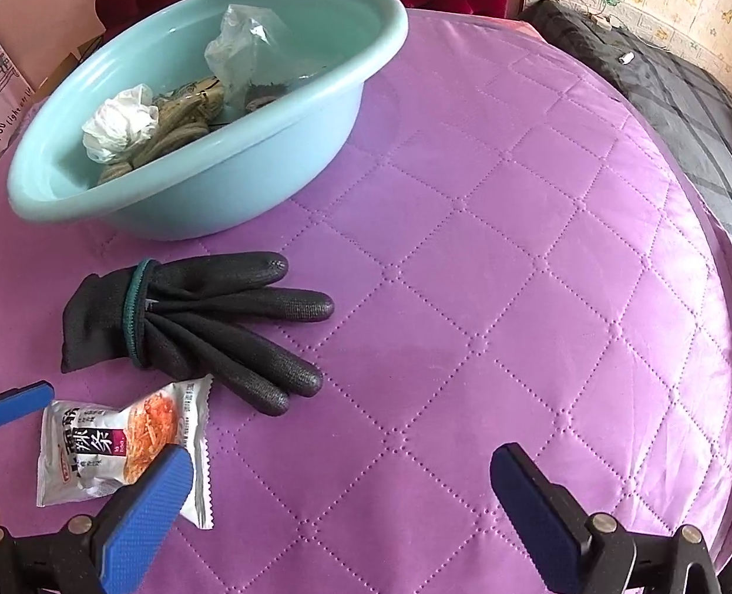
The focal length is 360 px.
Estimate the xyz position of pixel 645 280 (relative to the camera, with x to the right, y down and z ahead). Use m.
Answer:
(0.177, -0.017, 0.179)

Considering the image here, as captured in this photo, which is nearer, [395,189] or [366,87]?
[395,189]

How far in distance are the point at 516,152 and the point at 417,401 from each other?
0.596 ft

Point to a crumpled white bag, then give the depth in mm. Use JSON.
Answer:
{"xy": [123, 126], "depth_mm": 176}

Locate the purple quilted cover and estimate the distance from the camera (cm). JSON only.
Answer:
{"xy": [469, 287], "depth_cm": 18.5}

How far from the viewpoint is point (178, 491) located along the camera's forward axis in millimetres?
87

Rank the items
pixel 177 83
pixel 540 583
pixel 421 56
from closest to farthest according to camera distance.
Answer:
pixel 540 583, pixel 177 83, pixel 421 56

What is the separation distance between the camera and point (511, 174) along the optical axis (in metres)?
0.21

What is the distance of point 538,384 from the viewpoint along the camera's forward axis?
0.16 metres

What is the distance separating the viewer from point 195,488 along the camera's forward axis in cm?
13.2

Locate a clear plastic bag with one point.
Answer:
(240,53)

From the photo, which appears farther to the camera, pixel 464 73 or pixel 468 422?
pixel 464 73

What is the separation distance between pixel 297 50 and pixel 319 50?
19 mm

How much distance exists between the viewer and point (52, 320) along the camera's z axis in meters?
0.20

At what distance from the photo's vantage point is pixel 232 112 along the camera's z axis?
252mm

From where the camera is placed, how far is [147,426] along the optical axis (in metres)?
0.15

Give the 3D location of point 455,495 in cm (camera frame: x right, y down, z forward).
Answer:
(4.3, 8.9, 14.4)

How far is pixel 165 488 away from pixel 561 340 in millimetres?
185

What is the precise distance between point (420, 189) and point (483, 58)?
0.19 metres

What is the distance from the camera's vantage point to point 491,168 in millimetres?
218
